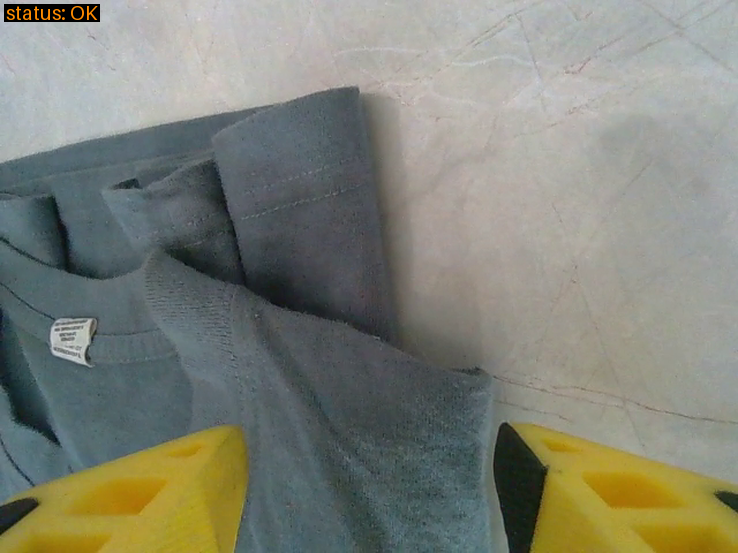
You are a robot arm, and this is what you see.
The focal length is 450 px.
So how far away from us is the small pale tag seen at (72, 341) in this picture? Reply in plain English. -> The scene depth at the small pale tag seen at (72, 341) is 0.180 meters.
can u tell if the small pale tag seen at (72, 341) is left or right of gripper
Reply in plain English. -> With respect to the fingers, the small pale tag seen at (72, 341) is located on the left.
